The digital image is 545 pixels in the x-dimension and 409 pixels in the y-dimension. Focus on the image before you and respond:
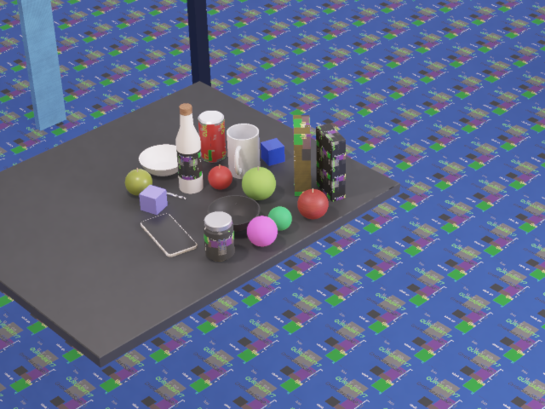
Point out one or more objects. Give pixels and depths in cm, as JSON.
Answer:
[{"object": "mug", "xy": [243, 149], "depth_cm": 314.6}]

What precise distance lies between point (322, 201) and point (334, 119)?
209.5cm

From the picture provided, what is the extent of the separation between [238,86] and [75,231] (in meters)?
2.384

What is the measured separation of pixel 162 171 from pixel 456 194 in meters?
1.712

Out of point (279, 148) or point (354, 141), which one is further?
point (354, 141)

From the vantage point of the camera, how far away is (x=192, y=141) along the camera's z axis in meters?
3.068

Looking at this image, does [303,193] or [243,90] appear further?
[243,90]

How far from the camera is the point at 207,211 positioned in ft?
9.851

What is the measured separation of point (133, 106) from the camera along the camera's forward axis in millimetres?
5195

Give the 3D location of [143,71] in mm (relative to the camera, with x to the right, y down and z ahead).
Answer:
(-555, -573, 5452)

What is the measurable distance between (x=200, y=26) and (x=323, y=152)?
150.7cm

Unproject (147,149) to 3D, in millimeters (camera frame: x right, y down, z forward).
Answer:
(-320, -141, 3251)

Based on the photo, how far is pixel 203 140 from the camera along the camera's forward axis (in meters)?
3.226

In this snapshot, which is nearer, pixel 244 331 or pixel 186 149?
pixel 186 149

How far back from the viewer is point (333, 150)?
118.81 inches

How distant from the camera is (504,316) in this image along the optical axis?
4.017 metres

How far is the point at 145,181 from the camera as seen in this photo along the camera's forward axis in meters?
3.110

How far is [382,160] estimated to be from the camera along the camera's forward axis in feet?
15.764
